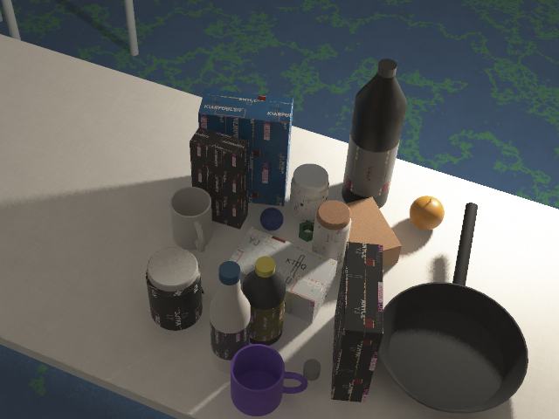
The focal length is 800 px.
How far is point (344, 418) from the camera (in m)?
1.210
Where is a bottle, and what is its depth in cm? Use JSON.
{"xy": [229, 318], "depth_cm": 114.4}
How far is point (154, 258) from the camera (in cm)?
124.3
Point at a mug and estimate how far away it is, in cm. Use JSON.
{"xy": [194, 226], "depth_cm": 136.7}
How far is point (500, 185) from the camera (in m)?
2.435
